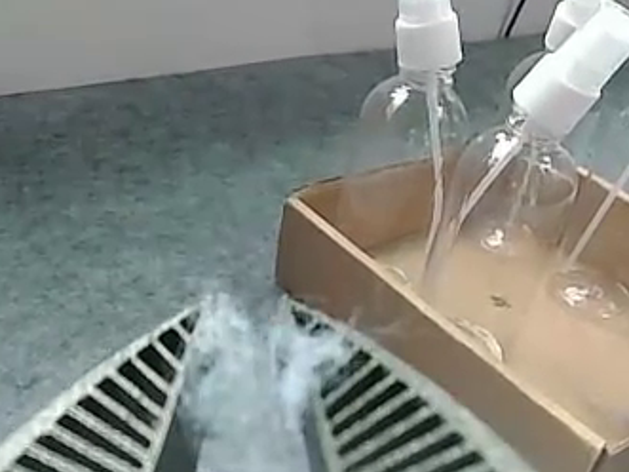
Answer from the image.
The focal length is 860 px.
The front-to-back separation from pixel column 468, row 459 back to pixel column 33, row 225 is 32.3 cm.
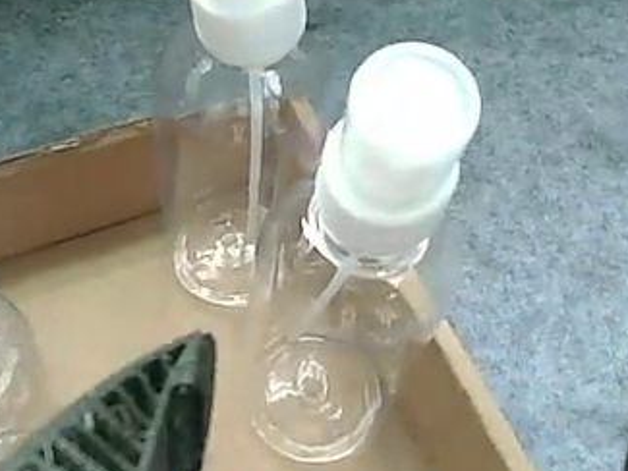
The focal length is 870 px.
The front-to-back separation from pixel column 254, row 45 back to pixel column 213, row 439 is 7.0 cm.
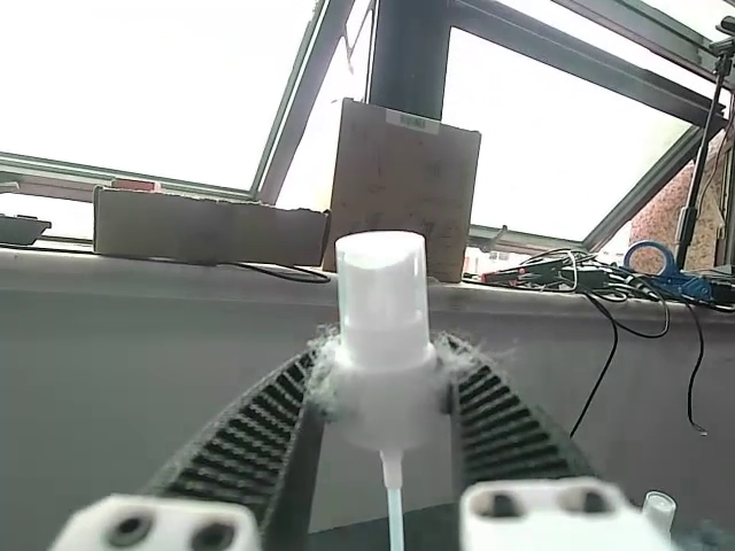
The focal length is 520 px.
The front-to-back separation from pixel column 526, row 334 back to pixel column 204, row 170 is 22.2 cm.
